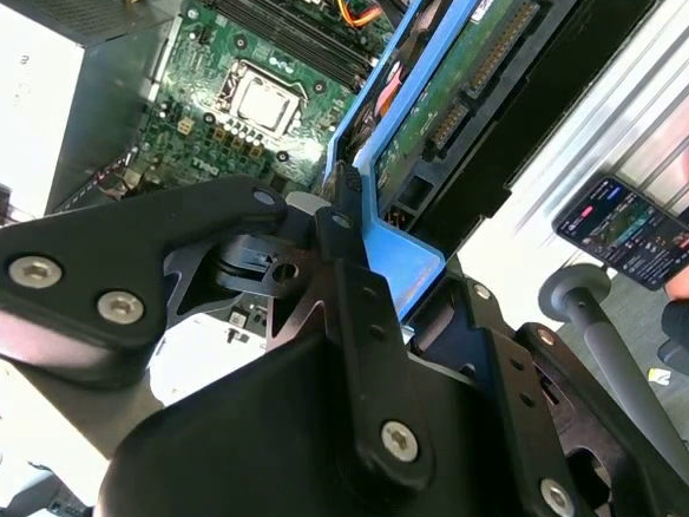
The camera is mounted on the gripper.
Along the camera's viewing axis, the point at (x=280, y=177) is 45.3 centimeters out.
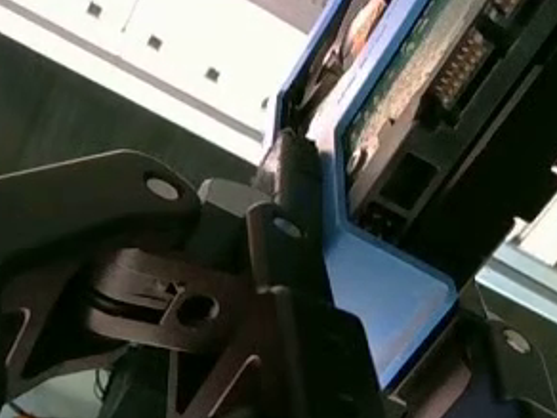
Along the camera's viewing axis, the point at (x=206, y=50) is 47.6 centimeters out.
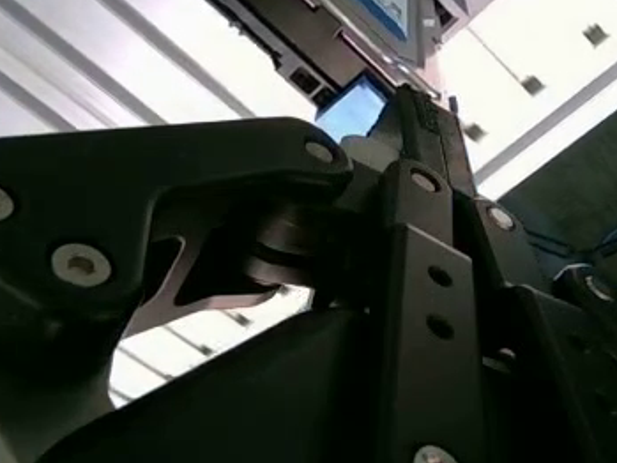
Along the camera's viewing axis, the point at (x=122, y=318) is 7.9 centimeters out.
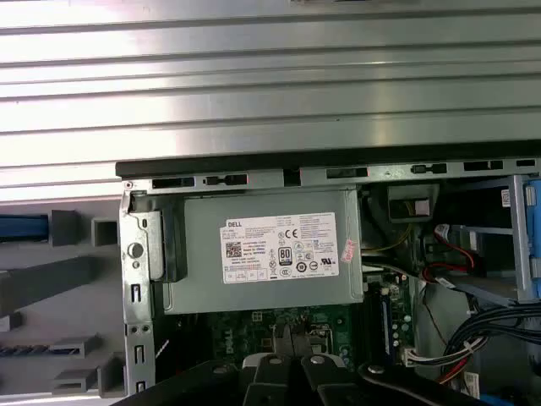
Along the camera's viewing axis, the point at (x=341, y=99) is 38.8 centimeters out.
